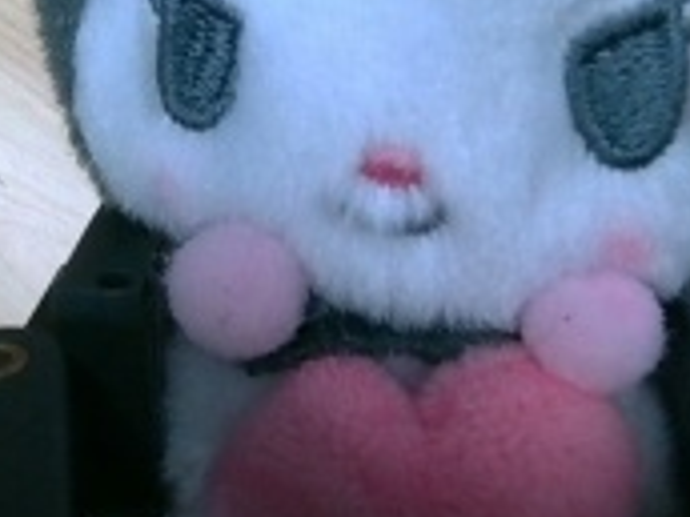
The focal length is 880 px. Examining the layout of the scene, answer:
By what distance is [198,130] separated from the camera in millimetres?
74

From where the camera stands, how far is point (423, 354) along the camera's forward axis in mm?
80

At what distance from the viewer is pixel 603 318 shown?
0.247ft

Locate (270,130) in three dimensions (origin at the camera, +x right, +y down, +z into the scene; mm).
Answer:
(-6, -11, 72)

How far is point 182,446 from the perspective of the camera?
81mm

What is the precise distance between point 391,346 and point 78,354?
28mm

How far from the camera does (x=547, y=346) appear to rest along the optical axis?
0.252 feet

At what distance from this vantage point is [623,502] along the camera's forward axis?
74 mm

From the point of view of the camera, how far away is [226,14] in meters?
0.069

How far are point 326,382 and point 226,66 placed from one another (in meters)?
0.028

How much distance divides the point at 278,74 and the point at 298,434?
0.030m

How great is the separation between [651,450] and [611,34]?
0.037 metres

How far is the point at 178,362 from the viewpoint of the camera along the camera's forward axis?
0.268 ft

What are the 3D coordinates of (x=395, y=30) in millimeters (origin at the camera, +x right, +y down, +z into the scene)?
(4, -18, 67)

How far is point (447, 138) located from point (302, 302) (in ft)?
0.065

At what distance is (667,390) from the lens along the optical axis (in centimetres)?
8.3

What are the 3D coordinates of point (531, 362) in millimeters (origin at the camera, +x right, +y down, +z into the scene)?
(16, 9, 78)
